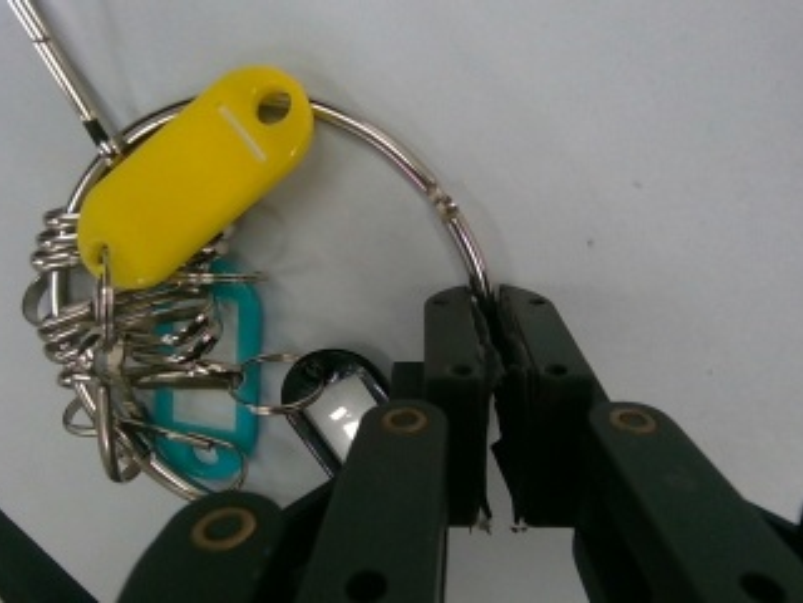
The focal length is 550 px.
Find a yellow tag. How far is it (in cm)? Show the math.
Pixel: (189, 177)
Opposite edges: (88, 268), (300, 84)
Size in the image = √((300 - 88)² + (268 - 84)²) = 281 px
Physical size ≈ 4.9 cm
Distance from the camera = focal length × physical size / size in the image = 550 × 4.9 / 281 = 9.6 cm
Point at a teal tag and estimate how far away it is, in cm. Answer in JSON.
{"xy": [247, 325], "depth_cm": 10.9}
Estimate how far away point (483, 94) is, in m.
0.099
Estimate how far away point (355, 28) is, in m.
0.098
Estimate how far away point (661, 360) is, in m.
0.109
